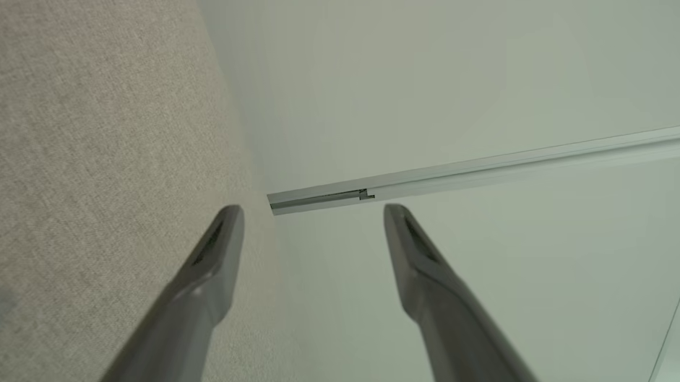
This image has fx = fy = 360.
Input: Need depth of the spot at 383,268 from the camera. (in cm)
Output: 86.3
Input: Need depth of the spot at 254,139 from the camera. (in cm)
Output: 68.7
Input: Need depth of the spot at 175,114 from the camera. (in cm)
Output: 24.3
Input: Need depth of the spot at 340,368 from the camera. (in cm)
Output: 107.9
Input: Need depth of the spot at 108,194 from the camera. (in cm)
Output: 17.1
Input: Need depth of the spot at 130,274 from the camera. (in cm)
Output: 17.9
